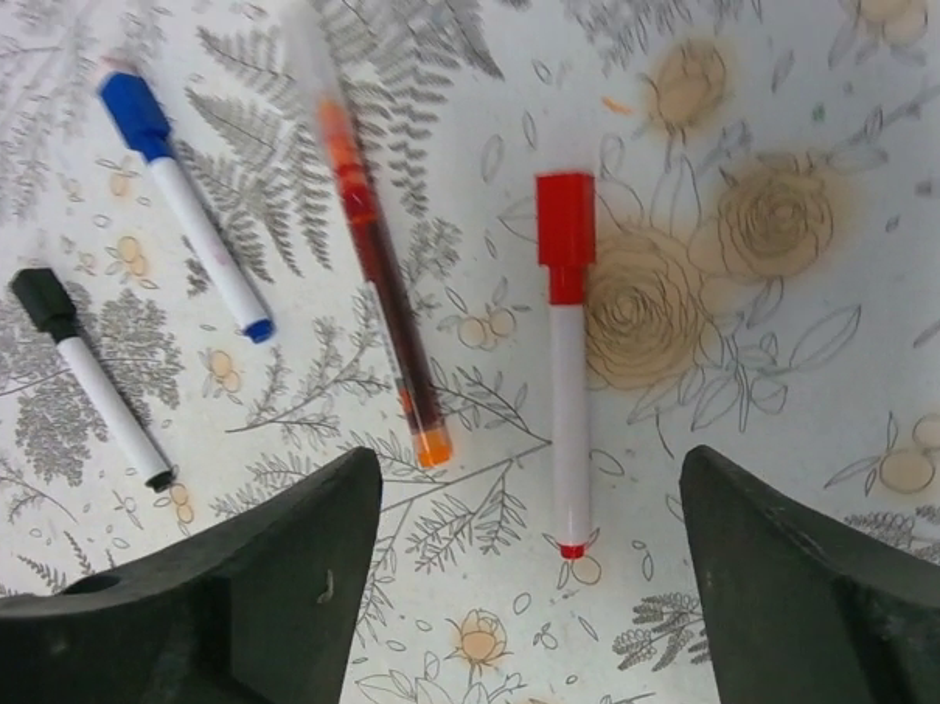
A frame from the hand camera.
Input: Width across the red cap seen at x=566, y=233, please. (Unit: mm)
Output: 14 mm
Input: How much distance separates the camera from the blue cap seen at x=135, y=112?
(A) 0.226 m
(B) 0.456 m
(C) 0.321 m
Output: (A)
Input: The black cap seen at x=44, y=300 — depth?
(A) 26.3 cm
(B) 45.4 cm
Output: (A)
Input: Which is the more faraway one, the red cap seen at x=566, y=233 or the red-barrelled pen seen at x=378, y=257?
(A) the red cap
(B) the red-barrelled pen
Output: (B)
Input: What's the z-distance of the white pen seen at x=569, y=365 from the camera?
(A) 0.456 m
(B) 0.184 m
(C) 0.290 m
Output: (B)
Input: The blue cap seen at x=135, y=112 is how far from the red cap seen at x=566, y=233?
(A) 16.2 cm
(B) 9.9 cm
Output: (A)
